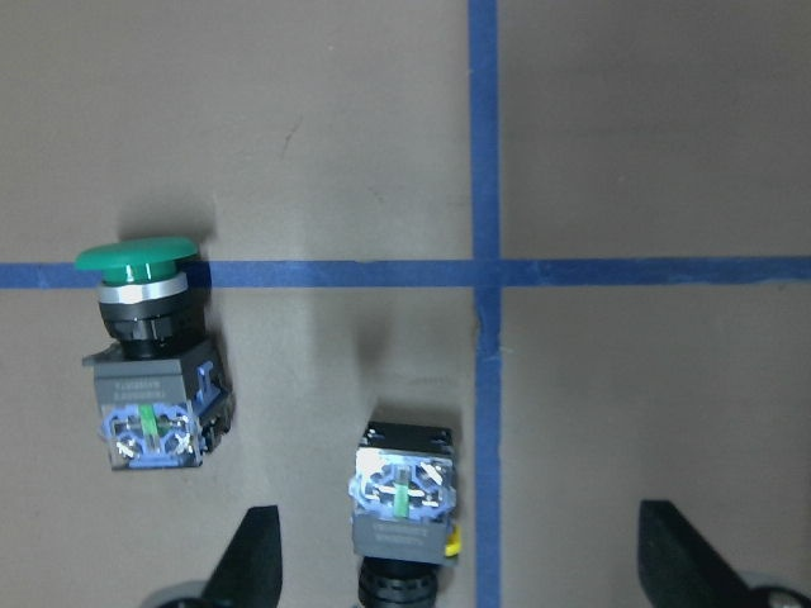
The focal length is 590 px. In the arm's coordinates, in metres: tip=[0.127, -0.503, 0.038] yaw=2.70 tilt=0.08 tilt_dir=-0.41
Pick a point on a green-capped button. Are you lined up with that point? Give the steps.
Green-capped button: at (142, 260)
Going straight down, the gripper lands at: (455, 462)
Gap right in the image ≈ -0.101 m
Gap up in the image ≈ 0.071 m
Image right, in the arm's axes = (cos(yaw), sin(yaw)) = (cos(2.70), sin(2.70)) = (-0.904, 0.427)
Image up, in the arm's axes = (-sin(yaw), cos(yaw)) = (-0.427, -0.904)
Move = gap right × image right + gap up × image up = -0.101 × (-0.904, 0.427) + 0.071 × (-0.427, -0.904) = (0.061, -0.107) m
New position = tip + move = (0.127, -0.503) + (0.061, -0.107) = (0.188, -0.610) m
Distance to move = √(0.061² + (-0.107)²) = 0.123 m
Lined up (within 0.02 m)? 0.123 ≥ 0.02, so no
